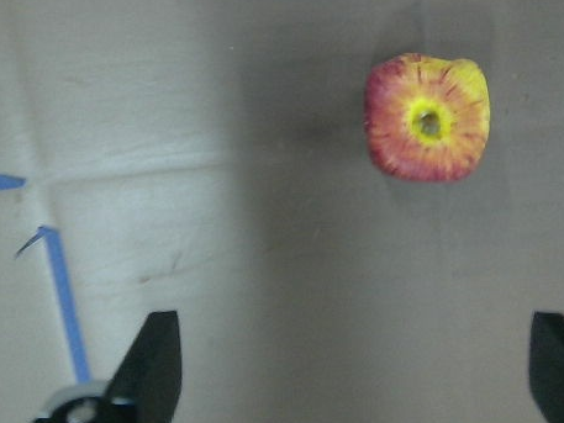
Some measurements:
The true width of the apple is 0.058 metres.
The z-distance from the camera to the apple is 0.273 metres.
